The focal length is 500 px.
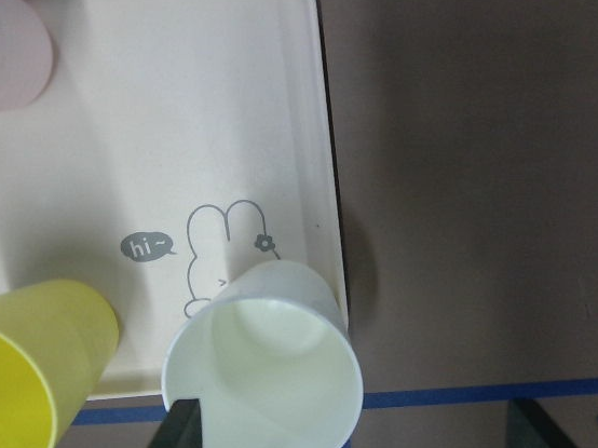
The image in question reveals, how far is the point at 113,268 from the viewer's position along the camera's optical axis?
0.275 meters

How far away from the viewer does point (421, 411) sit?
28.3 cm

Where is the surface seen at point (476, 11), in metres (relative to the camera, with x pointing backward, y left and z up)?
(-0.237, -0.085, 0.102)

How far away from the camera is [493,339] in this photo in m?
0.271

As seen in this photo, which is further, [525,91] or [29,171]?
[29,171]

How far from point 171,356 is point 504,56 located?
0.205 metres

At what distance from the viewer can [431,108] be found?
0.248 meters

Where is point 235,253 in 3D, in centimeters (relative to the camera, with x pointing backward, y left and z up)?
(-26.9, 3.4, -1.6)

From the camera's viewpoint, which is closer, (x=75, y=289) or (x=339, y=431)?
(x=339, y=431)

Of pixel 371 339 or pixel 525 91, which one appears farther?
pixel 371 339

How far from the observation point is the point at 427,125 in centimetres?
25.0

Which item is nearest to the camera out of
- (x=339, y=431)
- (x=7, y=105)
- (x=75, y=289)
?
(x=339, y=431)

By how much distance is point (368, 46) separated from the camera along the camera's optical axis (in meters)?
0.244

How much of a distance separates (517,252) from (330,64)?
138 mm

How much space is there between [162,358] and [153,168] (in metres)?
0.107

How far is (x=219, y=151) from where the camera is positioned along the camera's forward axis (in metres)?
0.258

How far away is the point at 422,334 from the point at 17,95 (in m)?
0.233

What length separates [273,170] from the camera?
0.846 feet

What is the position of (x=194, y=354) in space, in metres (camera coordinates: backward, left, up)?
(-0.219, 0.045, -0.057)

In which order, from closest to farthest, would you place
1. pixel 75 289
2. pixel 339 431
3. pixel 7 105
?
pixel 339 431 < pixel 7 105 < pixel 75 289

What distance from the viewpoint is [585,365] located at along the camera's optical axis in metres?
0.271

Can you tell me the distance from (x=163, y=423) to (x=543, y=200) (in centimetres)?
21.3

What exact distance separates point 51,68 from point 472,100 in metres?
0.208
